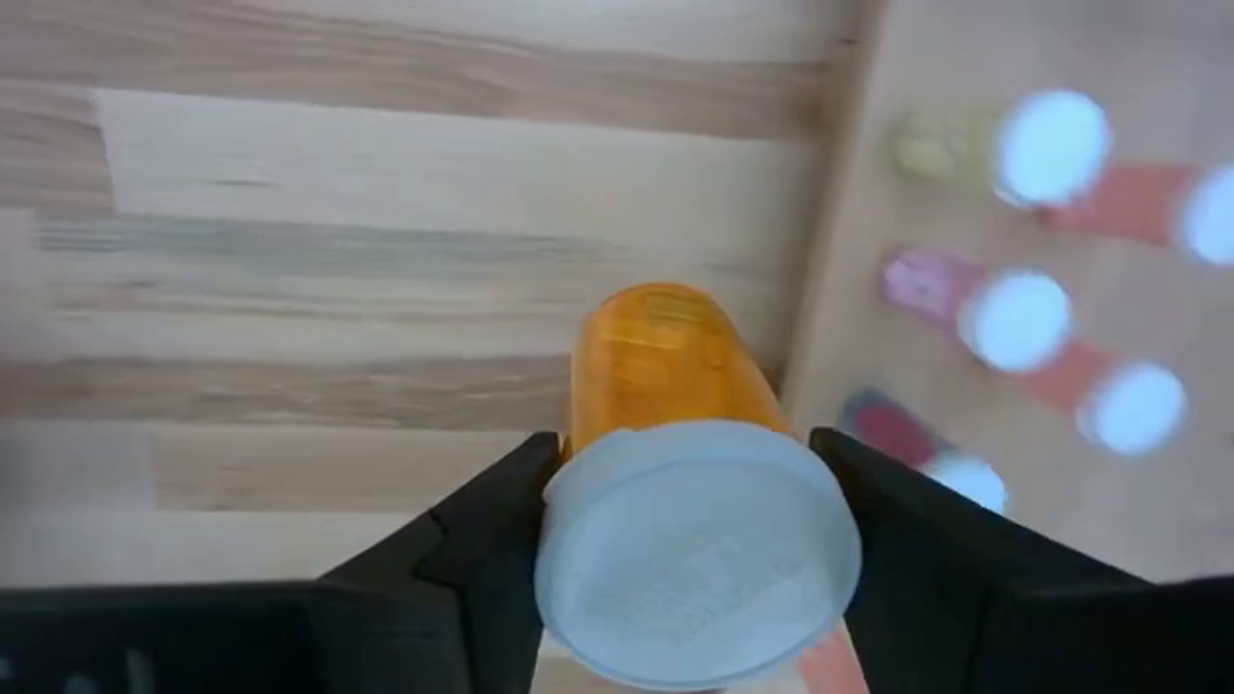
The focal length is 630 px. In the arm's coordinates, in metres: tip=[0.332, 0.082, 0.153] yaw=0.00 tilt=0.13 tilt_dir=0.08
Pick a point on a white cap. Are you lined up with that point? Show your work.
White cap: at (700, 558)
Spot straight below the gripper: (680, 461)
Error right in the picture ≈ -0.004 m
Error up in the picture ≈ 0.002 m
Picture right, in the arm's axes = (cos(yaw), sin(yaw)) = (cos(0.00), sin(0.00)) = (1.000, 0.000)
Picture up, in the arm's axes = (-sin(yaw), cos(yaw)) = (0.000, 1.000)
Move = error right × picture right + error up × picture up = -0.004 × (1.000, 0.000) + 0.002 × (0.000, 1.000) = (-0.004, 0.002) m
Goal = tip + move = (0.332, 0.082) + (-0.004, 0.002) = (0.328, 0.084) m
Distance to move = √((-0.004)² + 0.002²) = 0.004 m
Lined up (within 0.02 m)? 0.004 < 0.02, so yes
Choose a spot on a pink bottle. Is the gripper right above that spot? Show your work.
Pink bottle: at (1159, 203)
Spot straight below the gripper: (680, 461)
Error right in the picture ≈ 0.147 m
Error up in the picture ≈ 0.036 m
Picture right, in the arm's axes = (cos(yaw), sin(yaw)) = (cos(0.00), sin(0.00)) = (1.000, 0.000)
Picture up, in the arm's axes = (-sin(yaw), cos(yaw)) = (0.000, 1.000)
Move = error right × picture right + error up × picture up = 0.147 × (1.000, 0.000) + 0.036 × (0.000, 1.000) = (0.147, 0.036) m
Goal = tip + move = (0.332, 0.082) + (0.147, 0.036) = (0.479, 0.118) m
Distance to move = √(0.147² + 0.036²) = 0.151 m
Lined up (within 0.02 m)? 0.151 ≥ 0.02, so no
